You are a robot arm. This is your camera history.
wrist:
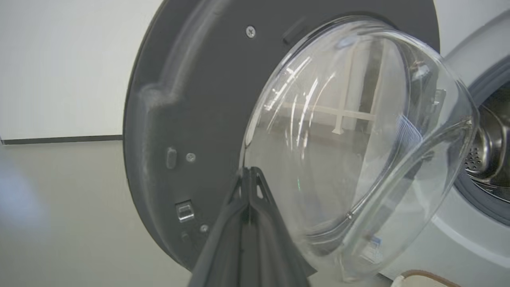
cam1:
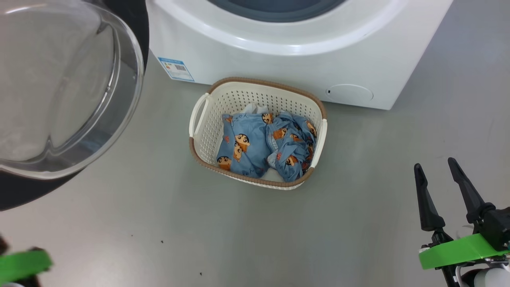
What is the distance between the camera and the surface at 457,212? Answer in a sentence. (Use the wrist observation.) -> Its depth is about 37.8 cm.
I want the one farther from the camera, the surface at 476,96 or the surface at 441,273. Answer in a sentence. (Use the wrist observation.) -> It would be the surface at 441,273.
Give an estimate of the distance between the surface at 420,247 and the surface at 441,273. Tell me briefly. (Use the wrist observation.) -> ~6.9 cm
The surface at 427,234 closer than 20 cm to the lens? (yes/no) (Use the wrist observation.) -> No
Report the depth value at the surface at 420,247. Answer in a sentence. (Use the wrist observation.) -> The camera is 43.9 cm from the surface at 420,247.
